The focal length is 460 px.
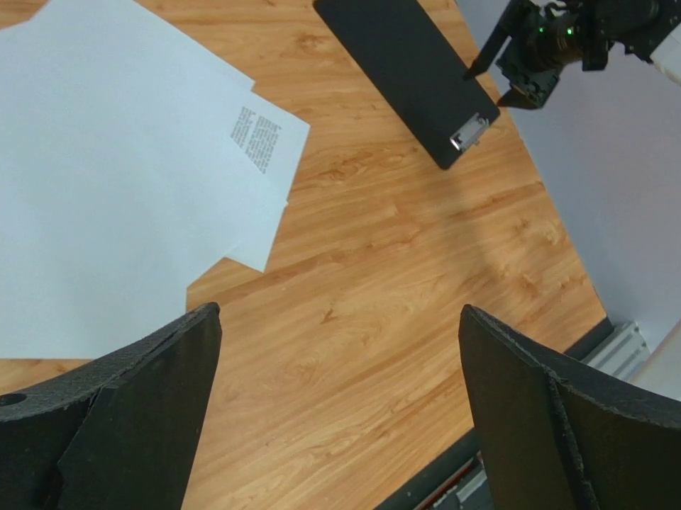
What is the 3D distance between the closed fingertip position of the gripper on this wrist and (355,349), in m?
0.385

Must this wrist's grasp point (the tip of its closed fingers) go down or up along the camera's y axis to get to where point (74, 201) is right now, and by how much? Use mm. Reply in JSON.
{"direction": "up", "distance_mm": 70}

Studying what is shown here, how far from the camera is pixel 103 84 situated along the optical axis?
0.469 metres

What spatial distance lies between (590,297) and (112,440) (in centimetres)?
84.6

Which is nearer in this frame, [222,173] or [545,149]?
[222,173]

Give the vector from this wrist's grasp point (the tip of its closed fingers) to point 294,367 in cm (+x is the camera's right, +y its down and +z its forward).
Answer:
(-4.8, 9.8, 33.2)

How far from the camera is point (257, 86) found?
1.847 ft

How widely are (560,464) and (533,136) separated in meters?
0.868

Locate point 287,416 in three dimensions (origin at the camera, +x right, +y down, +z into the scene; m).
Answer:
(-0.053, 0.163, 0.463)

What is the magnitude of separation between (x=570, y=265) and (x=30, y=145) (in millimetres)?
775

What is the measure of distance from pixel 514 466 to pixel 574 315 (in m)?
0.729

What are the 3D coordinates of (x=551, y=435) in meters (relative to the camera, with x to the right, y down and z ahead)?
(0.039, 0.034, 0.085)

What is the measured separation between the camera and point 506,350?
10.7 cm

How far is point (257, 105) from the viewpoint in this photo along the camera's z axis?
0.556m

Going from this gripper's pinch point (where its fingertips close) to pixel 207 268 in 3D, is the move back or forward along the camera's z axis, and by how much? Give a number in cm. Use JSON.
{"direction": "forward", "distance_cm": 31.8}

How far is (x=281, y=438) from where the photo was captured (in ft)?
1.489

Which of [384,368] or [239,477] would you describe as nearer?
[239,477]

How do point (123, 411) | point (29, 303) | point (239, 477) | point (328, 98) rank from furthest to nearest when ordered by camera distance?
point (328, 98) → point (239, 477) → point (29, 303) → point (123, 411)

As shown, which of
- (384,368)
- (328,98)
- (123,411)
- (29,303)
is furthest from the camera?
(328,98)

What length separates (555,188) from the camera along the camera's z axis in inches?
33.39

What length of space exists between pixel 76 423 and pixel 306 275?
1.491 ft

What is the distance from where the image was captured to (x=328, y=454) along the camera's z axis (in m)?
0.472

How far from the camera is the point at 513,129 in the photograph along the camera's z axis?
810 mm

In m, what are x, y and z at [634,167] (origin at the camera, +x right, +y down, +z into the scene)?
(0.481, -0.144, 0.747)

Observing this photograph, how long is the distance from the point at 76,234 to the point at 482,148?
1.964 ft

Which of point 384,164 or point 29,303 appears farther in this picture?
point 384,164

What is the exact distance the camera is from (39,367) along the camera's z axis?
37.2cm
